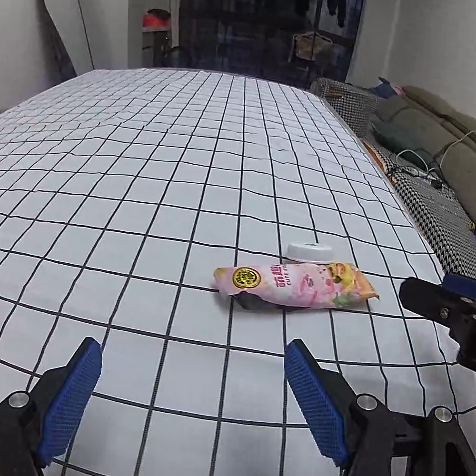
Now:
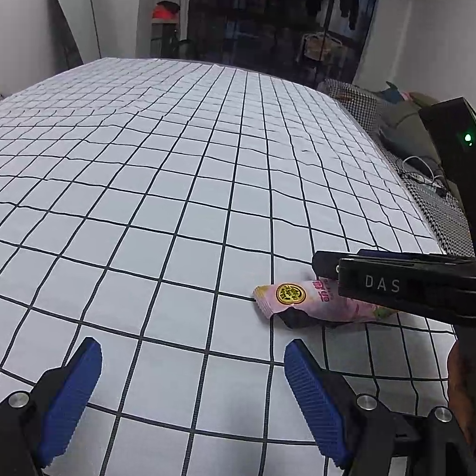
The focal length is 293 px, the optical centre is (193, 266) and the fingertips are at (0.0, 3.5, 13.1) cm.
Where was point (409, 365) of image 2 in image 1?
[378, 351]
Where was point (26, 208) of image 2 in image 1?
[16, 218]
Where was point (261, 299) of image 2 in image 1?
[218, 283]
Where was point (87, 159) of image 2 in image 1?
[71, 170]
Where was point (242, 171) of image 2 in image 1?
[216, 173]
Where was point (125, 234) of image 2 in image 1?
[101, 237]
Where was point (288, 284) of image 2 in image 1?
[245, 268]
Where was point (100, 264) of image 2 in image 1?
[78, 264]
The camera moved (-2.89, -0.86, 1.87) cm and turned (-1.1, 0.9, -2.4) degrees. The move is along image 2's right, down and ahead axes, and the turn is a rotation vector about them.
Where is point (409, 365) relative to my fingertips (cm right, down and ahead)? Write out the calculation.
Match in image 1: (378, 351)
Lens distortion: too large to triangulate
Depth ~ 16.8 cm
Right of the camera ~ 16.4 cm
Down from the camera ~ 7.5 cm
From the fingertips = (right, down, depth) - fingertips = (16.4, 7.5, 16.8) - (0.0, 3.5, 13.1) = (16.4, 4.0, 3.7) cm
Would closing now pinch that exact spot? no
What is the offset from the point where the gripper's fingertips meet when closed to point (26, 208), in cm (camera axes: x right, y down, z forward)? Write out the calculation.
Match in image 1: (16, 218)
Lens distortion: too large to triangulate
Depth ~ 23.5 cm
Right of the camera ~ -15.4 cm
Down from the camera ~ -5.3 cm
From the fingertips = (right, down, depth) - fingertips = (-15.4, -5.3, 23.5) - (0.0, 3.5, 13.1) = (-15.4, -8.8, 10.4) cm
Would closing now pinch that exact spot? no
